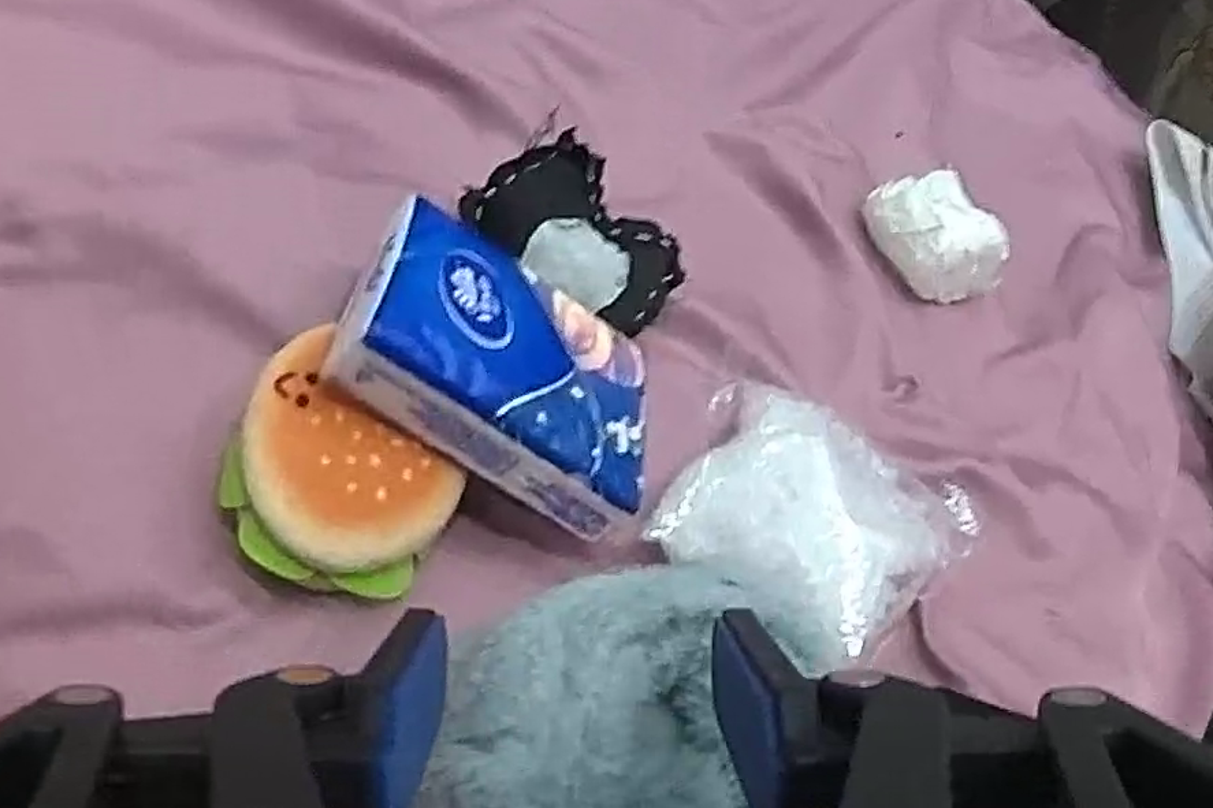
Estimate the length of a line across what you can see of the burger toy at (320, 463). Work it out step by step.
True size ≈ 4.7 cm
Edge pixels: (241, 416), (440, 534)
Size in pixels = √((440 − 241)² + (534 − 416)²) = 231 px
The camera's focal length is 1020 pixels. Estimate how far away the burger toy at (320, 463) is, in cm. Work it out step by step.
Depth = focal length × true size ÷ size in pixels = 1020 × 4.7 ÷ 231 = 20.8 cm
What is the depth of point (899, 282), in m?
0.333
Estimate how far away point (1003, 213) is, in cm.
37.6
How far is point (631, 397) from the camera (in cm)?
23.0
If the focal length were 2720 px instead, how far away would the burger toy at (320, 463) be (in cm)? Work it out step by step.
Depth = focal length × true size ÷ size in pixels = 2720 × 4.7 ÷ 231 = 55.3 cm
